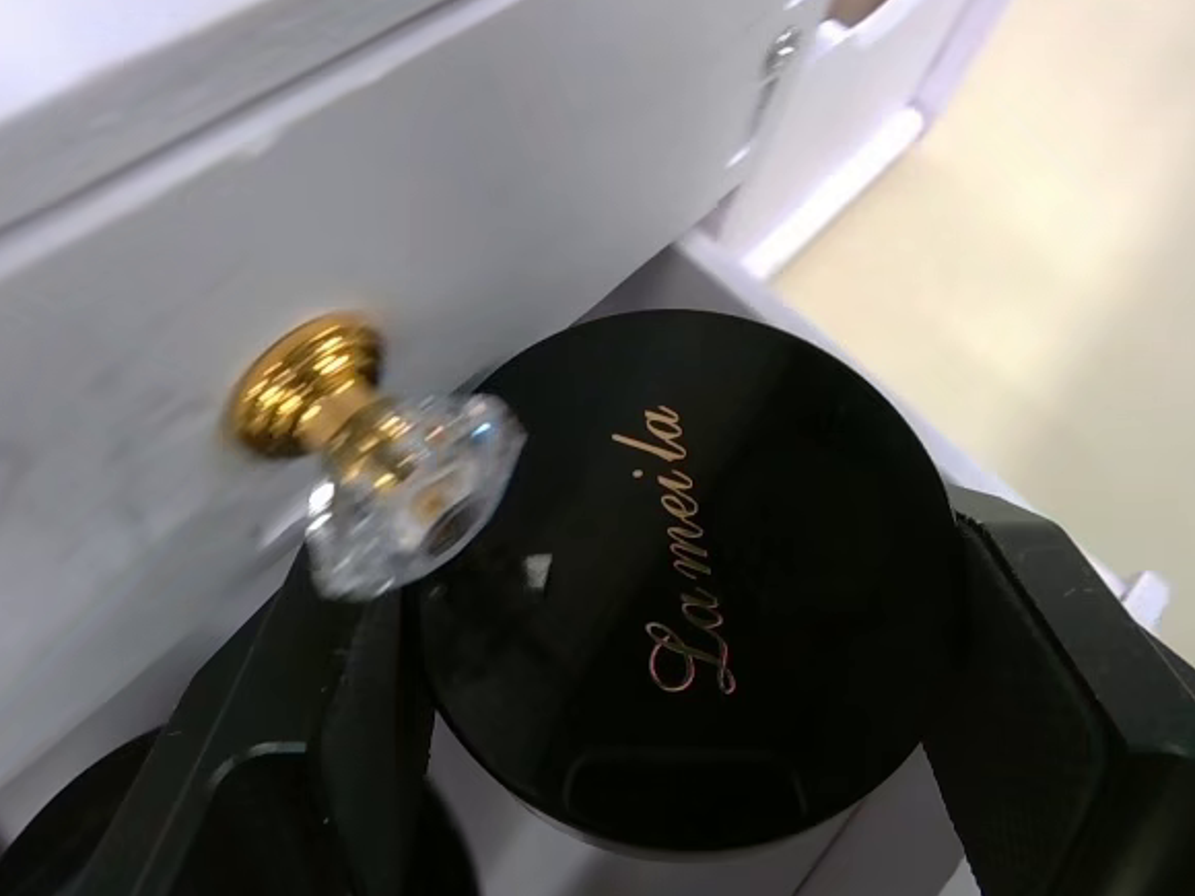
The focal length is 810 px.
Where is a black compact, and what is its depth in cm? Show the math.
Location: (730, 598)
Edges: (646, 314), (646, 855)
Span in the image = 855 − 314 = 541 px
Actual span ≈ 5.1 cm
Distance from the camera = focal length × actual span / span in the image = 810 × 5.1 / 541 = 7.6 cm
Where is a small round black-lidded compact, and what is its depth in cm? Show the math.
Location: (693, 635)
Edges: (608, 844), (784, 333)
Span in the image = √((784 − 608)² + (844 − 333)²) = 540 px
Actual span ≈ 5.2 cm
Distance from the camera = focal length × actual span / span in the image = 810 × 5.2 / 540 = 7.8 cm
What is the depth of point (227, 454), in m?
0.07
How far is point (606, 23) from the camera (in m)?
0.07
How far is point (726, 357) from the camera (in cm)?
8.4
